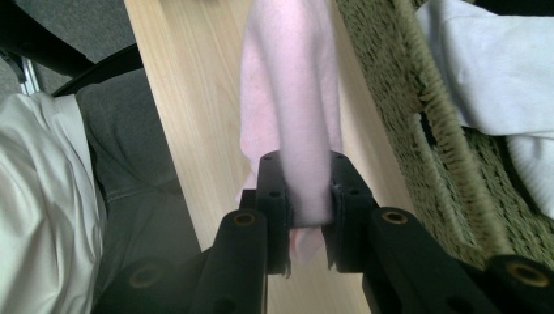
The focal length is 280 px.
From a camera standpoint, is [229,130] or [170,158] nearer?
[229,130]

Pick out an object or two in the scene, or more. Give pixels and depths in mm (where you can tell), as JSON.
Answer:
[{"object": "pink cloth", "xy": [292, 98]}, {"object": "woven basket", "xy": [420, 98], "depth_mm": 143}, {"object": "white cloth", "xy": [485, 59], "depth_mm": 197}]

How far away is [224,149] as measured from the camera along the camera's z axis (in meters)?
0.28

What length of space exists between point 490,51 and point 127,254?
0.45 metres

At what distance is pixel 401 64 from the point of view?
6.07 inches

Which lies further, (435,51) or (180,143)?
(180,143)

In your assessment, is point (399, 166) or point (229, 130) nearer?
point (399, 166)

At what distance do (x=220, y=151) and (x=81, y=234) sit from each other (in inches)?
8.45

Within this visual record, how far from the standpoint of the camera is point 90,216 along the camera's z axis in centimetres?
35.3

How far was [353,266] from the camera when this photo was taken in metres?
0.08

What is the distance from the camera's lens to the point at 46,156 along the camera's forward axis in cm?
34.2

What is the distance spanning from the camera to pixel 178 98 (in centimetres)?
28.7

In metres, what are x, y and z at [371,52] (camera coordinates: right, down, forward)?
(0.069, -0.075, 0.204)

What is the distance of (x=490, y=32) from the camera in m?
0.20

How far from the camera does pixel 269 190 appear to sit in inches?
3.26

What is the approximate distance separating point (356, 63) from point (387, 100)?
0.06 meters

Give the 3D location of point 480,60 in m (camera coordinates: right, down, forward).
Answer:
(0.141, -0.067, 0.194)

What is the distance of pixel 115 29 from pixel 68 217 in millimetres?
1013
